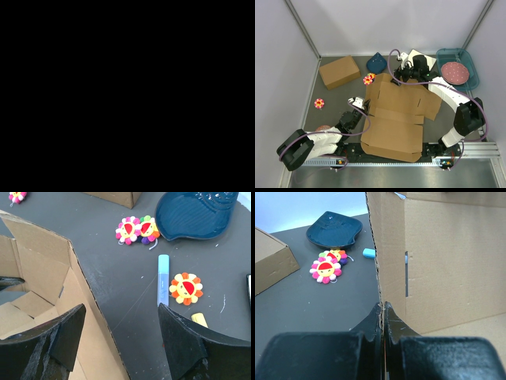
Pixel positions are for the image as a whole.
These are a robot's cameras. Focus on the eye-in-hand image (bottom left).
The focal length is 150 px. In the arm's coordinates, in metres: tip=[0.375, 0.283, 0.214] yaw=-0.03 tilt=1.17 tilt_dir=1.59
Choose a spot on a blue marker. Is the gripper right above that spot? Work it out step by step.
Blue marker: pixel (162, 280)
Going straight down, the gripper lands at: (133, 322)
Gap right in the image ≈ 0.066 m
Gap up in the image ≈ 0.087 m
Image right, in the arm's axes = (cos(yaw), sin(yaw)) = (cos(-0.03), sin(-0.03)) = (1.000, -0.030)
Image up, in the arm's axes = (-sin(yaw), cos(yaw)) = (0.030, 1.000)
Move = gap right · image right + gap up · image up = 0.066 · (1.000, -0.030) + 0.087 · (0.030, 1.000) = (0.069, 0.085) m
New position = tip + move = (0.375, 0.283) + (0.069, 0.085) = (0.444, 0.368) m
Distance to move = √(0.069² + 0.085²) = 0.109 m
Lined up (within 0.02 m)? 0.109 ≥ 0.02, so no
